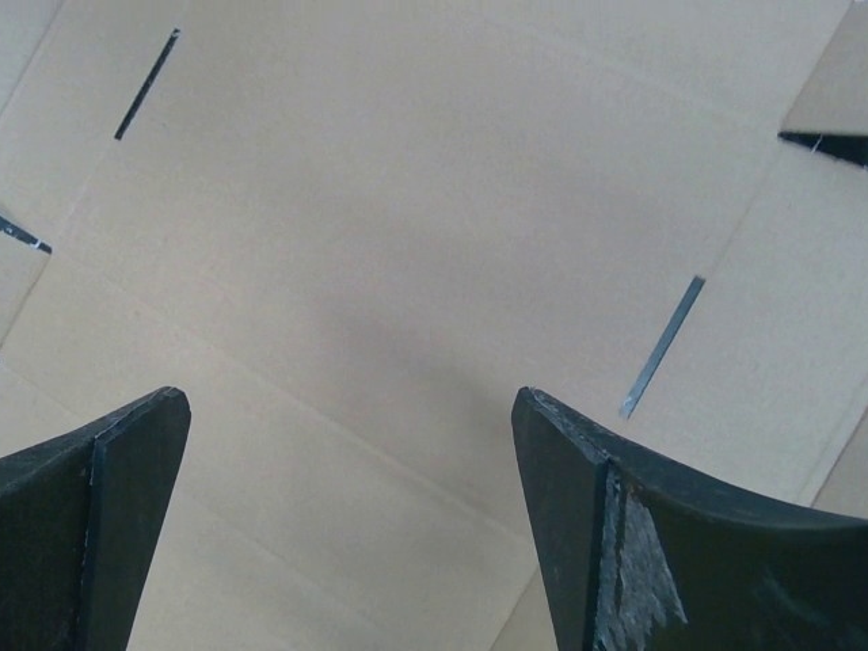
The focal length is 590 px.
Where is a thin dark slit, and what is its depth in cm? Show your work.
Position in the image: (697, 281)
Opposite edges: (622, 417), (701, 277)
Apparent size = sqrt((701 - 622)^2 + (417 - 277)^2) = 161 px
True size: about 6.1 cm
Depth = focal length * true size / apparent size = 590 * 6.1 / 161 = 22.4 cm
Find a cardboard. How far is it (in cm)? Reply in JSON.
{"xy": [402, 216], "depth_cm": 24.6}
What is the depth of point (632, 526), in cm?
8.4
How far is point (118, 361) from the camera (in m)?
0.265
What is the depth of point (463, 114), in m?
0.246
